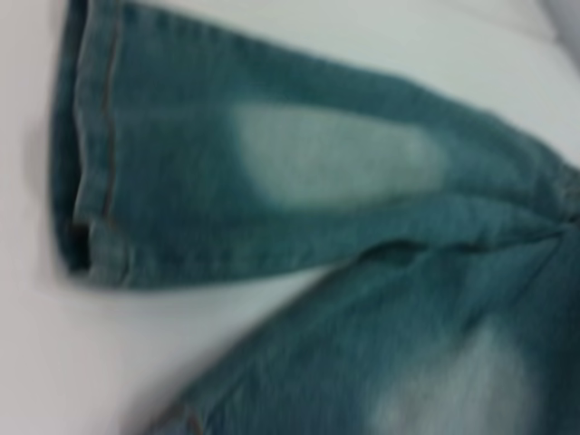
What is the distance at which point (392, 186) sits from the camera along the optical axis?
36.6cm

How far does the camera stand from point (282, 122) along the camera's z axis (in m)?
0.33

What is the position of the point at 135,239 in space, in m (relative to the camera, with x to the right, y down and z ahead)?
(-0.066, 0.008, 0.245)

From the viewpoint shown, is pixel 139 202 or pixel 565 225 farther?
pixel 565 225

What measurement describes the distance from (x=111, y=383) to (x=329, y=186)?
0.17 metres

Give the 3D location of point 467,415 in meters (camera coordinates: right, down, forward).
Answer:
(0.108, 0.115, 0.330)

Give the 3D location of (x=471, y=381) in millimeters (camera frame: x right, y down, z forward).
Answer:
(116, 100, 344)

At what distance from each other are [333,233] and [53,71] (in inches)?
6.46

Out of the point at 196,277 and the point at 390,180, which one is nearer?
the point at 196,277

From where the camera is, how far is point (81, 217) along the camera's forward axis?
0.24 m

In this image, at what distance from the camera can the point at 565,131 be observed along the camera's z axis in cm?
67.2

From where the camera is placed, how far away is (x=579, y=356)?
1.299ft

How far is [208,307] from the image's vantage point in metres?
0.27

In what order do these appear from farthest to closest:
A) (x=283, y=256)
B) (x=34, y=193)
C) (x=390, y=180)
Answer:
(x=390, y=180), (x=283, y=256), (x=34, y=193)

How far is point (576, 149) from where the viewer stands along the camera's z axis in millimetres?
667

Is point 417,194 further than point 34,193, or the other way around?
point 417,194

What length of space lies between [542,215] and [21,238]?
39.6cm

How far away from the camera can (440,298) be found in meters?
0.36

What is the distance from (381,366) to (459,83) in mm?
352

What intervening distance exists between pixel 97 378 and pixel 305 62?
0.24 m

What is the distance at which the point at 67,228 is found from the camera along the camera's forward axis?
237 mm

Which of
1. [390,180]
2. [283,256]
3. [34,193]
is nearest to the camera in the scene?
[34,193]

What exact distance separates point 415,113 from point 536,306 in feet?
0.54
